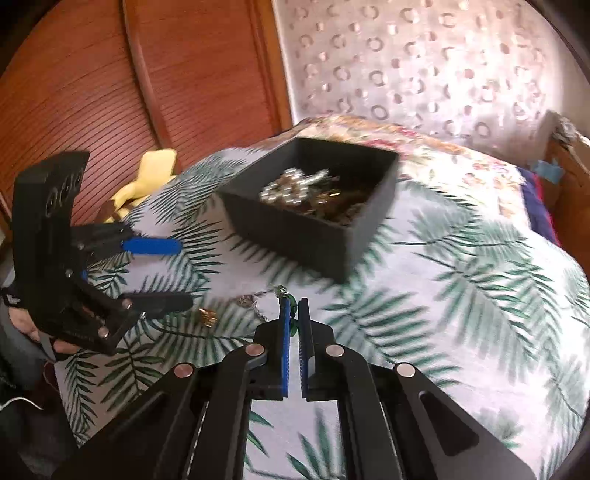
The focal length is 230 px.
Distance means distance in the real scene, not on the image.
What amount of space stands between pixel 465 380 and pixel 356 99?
2.162 meters

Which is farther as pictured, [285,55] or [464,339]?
[285,55]

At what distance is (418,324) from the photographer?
0.136m

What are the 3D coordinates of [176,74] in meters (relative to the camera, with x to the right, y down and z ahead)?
(-0.480, -0.719, 0.630)

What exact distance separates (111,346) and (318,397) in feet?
0.381

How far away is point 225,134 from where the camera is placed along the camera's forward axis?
995 mm

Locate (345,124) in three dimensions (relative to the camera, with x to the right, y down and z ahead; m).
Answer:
(0.302, -0.728, 1.163)

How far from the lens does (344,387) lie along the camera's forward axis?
0.060 metres

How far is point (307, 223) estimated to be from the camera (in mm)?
146

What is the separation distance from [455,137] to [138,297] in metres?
2.145

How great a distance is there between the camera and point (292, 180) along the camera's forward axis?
21.9cm

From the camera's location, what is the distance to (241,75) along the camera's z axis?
89.4 centimetres

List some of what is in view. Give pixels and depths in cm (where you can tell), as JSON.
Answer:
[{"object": "yellow soft toy", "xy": [148, 178], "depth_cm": 53.4}, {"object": "black open box", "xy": [306, 229], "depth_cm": 15.0}, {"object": "wooden headboard", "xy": [110, 92]}]

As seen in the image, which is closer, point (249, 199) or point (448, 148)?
point (249, 199)

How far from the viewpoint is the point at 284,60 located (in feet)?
5.396

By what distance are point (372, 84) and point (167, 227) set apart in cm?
200.8

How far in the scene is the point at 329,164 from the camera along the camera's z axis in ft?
0.799

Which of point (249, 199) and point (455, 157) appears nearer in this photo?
point (249, 199)
